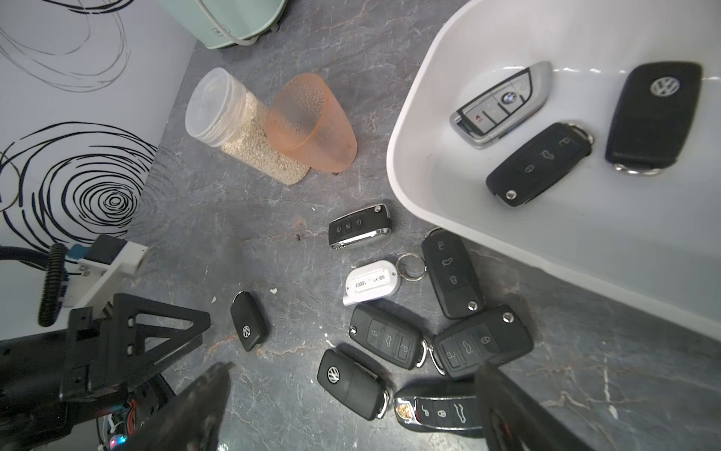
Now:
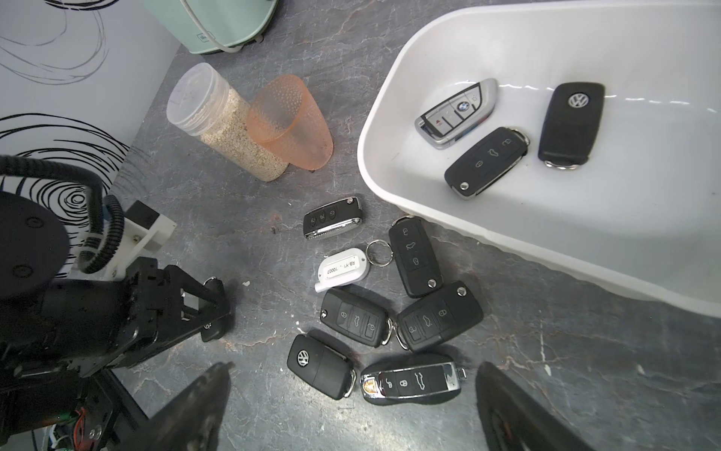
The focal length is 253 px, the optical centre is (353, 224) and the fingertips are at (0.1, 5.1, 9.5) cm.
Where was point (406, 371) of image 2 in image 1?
[444, 400]
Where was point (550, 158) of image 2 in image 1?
[622, 161]
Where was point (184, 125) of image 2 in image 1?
[204, 138]
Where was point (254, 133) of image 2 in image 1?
[273, 139]
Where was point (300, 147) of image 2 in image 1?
[322, 152]
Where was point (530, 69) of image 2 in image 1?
[597, 48]
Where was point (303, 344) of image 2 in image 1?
[333, 360]
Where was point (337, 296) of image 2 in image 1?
[366, 312]
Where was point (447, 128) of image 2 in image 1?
[489, 125]
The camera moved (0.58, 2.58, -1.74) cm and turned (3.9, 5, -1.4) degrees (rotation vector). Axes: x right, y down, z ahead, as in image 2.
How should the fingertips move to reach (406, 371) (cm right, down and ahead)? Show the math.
Same point in image 1: (444, 400)
Lens distortion: small
Without the rotation = (444, 400) rotated by (-3.9, -5, 1.4) degrees = (419, 424)
Shift in y = 424 - 371 = 53 px
Pixels from centre = 424 - 224 = 200 px
Depth = (focal length · move down - pixels from centre · move ahead) / shift = (253 · 2.58 - 200 · (-1.74)) / 53 = (652.74 - (-348)) / 53 = 1000.74 / 53 = 18.9 cm
Right of the camera ≈ 4.0 cm
Down from the camera ≈ 10.2 cm
Offset = (right, down, depth) - fingertips = (4.0, 10.2, 18.9) - (0.1, 5.1, 9.5) = (3.9, 5.1, 9.4) cm
Would closing now pinch that exact spot? no
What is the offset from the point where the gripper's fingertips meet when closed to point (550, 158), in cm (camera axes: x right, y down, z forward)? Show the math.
Same point in image 1: (622, 161)
Lens distortion: small
Without the rotation = (622, 161) rotated by (-3.9, -5, 1.4) degrees = (577, 189)
Shift in y = 189 - 158 = 31 px
Pixels from centre = 189 - 224 = -35 px
Depth = (focal length · move down - pixels from centre · move ahead) / shift = (253 · 2.58 - (-35) · (-1.74)) / 31 = (652.74 - 60.9) / 31 = 591.84 / 31 = 19.1 cm
Right of the camera ≈ 15.0 cm
Down from the camera ≈ -4.7 cm
Offset = (right, down, depth) - fingertips = (15.0, -4.7, 19.1) - (0.1, 5.1, 9.5) = (14.9, -9.8, 9.6) cm
Would closing now pinch that exact spot? no
